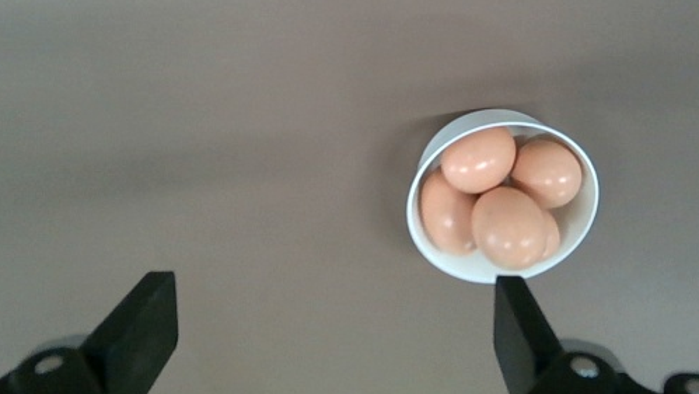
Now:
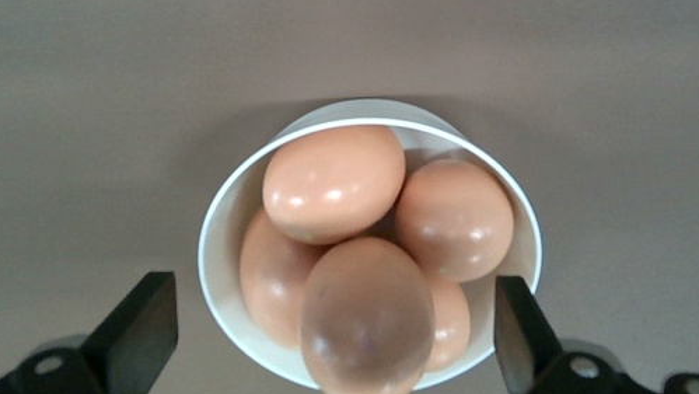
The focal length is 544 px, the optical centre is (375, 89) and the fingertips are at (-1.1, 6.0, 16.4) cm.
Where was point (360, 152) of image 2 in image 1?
[492, 141]
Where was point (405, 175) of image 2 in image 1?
[516, 151]
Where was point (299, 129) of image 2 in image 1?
[452, 137]
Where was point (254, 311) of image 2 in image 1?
[436, 238]
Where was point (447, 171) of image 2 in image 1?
[540, 147]
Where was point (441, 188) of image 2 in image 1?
[539, 157]
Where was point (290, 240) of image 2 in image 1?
[460, 193]
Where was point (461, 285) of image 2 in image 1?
[552, 211]
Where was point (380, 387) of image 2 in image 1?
[524, 257]
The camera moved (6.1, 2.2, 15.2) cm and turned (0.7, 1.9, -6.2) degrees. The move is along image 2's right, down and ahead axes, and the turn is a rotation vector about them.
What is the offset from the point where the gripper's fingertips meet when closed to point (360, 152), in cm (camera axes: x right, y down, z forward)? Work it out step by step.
In image 1: (492, 141)
Lens distortion: small
Corrected for the turn = (492, 141) rotated by (-0.7, -1.9, 6.2) degrees = (467, 159)
Parallax in x = 467 - 360 = 107 px
Pixels from centre = 467 - 375 = 92 px
Depth = (focal length * move right - pixels from centre * move ahead) / parallax = (544 * 6.1 - 92 * 15.2) / 107 = (3318.4 - 1398.4) / 107 = 1920 / 107 = 17.9 cm
Right of the camera = (x - centre x) * depth / focal length = (360 - 375) * 17.9 / 544 = -0.5 cm
Down from the camera = (y - centre y) * depth / focal length = (152 - 89) * 17.9 / 544 = 2.1 cm
Offset = (right, down, depth) - fingertips = (-0.5, 2.1, 17.9) - (-1.1, 6.0, 16.4) = (0.6, -3.9, 1.5) cm
Between the fingers? no
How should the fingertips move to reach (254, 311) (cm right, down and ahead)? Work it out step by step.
In image 1: (436, 238)
Lens distortion: small
Corrected for the turn = (436, 238) rotated by (-0.7, -1.9, 6.2) degrees = (401, 250)
Parallax in x = 401 - 254 = 147 px
Pixels from centre = 401 - 375 = 26 px
Depth = (focal length * move right - pixels from centre * move ahead) / parallax = (544 * 6.1 - 26 * 15.2) / 147 = (3318.4 - 395.2) / 147 = 2923.2 / 147 = 19.9 cm
Right of the camera = (x - centre x) * depth / focal length = (254 - 375) * 19.9 / 544 = -4.4 cm
Down from the camera = (y - centre y) * depth / focal length = (311 - 89) * 19.9 / 544 = 8.1 cm
Offset = (right, down, depth) - fingertips = (-4.4, 8.1, 19.9) - (-1.1, 6.0, 16.4) = (-3.3, 2.1, 3.5) cm
Between the fingers? no
